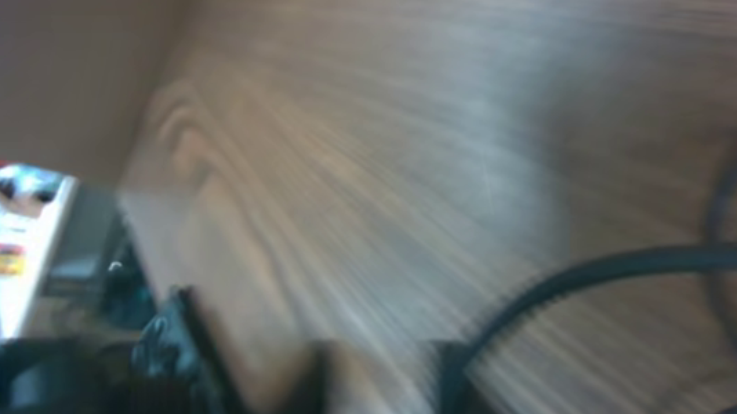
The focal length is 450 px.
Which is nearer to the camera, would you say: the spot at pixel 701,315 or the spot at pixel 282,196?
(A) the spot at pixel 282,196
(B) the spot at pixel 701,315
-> B
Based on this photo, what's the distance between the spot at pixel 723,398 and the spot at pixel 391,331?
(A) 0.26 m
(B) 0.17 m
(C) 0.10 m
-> B
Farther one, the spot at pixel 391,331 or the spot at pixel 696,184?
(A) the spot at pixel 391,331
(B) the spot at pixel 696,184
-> A
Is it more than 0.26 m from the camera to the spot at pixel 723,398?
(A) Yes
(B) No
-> B
